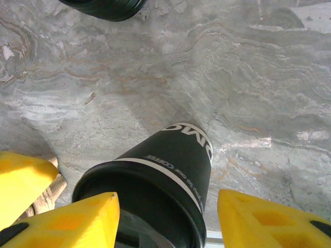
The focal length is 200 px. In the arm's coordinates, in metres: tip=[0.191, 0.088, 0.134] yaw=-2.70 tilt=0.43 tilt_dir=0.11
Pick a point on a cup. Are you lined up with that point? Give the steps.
Cup: pixel (170, 155)
Spot straight below the gripper: (178, 185)
Offset right in the picture ~ -0.016 m
Offset up in the picture ~ 0.002 m
Picture right, in the arm's axes = (cos(yaw), sin(yaw)) = (cos(-2.70), sin(-2.70)) = (-0.904, -0.427)
Picture up, in the arm's axes = (-sin(yaw), cos(yaw)) = (0.427, -0.904)
Move = offset right * picture right + offset up * picture up = -0.016 * (-0.904, -0.427) + 0.002 * (0.427, -0.904) = (0.015, 0.005) m
Target = tip + move = (0.191, 0.088) + (0.015, 0.005) = (0.206, 0.093) m
Distance to move = sqrt(0.015**2 + 0.005**2) = 0.016 m
Lined up (within 0.02 m)? 0.016 < 0.02, so yes
